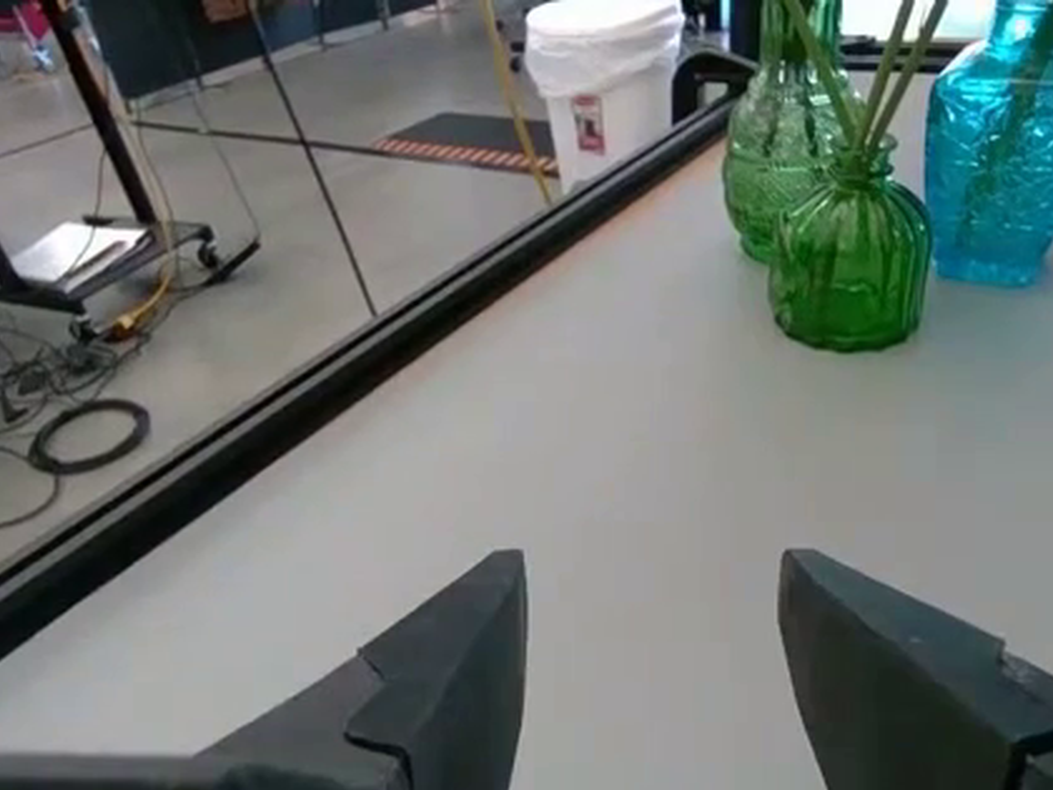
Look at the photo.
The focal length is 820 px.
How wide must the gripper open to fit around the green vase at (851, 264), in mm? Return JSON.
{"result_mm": 62}
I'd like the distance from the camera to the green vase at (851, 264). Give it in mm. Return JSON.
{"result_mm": 338}
